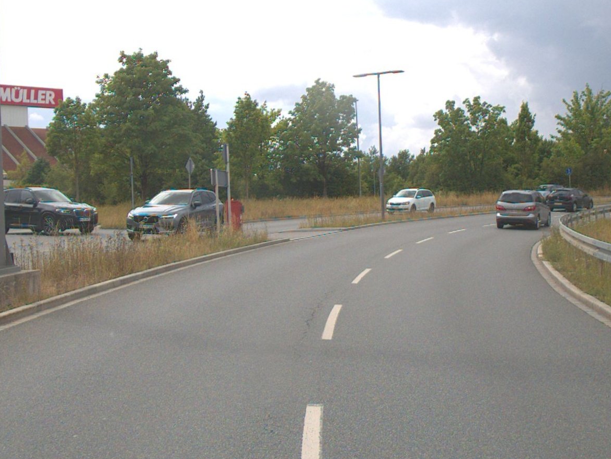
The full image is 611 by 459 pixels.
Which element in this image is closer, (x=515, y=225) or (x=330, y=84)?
(x=515, y=225)

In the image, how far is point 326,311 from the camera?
37.3 ft

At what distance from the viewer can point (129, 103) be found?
60.9 meters

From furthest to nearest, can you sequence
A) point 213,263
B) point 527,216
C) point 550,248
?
point 527,216
point 550,248
point 213,263

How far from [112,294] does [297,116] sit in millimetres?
56272

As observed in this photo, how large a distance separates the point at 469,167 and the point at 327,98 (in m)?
15.0

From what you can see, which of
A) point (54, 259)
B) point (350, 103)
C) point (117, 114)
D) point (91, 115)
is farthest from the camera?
point (350, 103)

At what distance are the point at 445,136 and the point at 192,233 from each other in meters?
52.2

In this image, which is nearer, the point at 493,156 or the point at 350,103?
the point at 350,103

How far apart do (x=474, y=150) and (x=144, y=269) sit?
207ft

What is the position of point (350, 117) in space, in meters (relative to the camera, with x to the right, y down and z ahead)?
(3.78, -8.89, 69.94)

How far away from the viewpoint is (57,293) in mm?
12514

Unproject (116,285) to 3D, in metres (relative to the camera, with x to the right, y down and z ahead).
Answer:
(-3.10, 0.87, 13.92)

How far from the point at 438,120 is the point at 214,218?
181 feet

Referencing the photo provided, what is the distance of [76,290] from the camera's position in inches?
498

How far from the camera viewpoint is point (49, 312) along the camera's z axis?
10834mm

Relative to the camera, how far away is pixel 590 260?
15539 millimetres

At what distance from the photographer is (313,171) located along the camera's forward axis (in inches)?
2689

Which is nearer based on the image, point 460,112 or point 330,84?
point 330,84

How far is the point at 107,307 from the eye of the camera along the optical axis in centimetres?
1136

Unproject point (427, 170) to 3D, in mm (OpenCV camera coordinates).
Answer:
(11423, -5212, 78516)

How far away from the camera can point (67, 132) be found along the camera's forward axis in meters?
54.8

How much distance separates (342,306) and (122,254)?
16.5 ft
